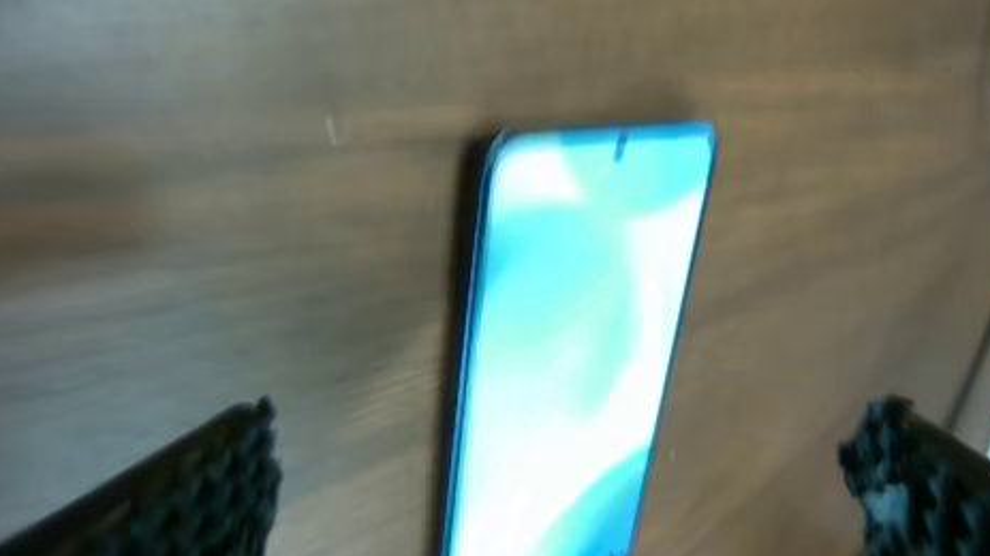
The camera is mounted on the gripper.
How much left-right adjustment before the fingers are lined up with the phone? 0.5 inches to the right
How far ahead along the tool axis is the phone from the TCP? 2.8 inches
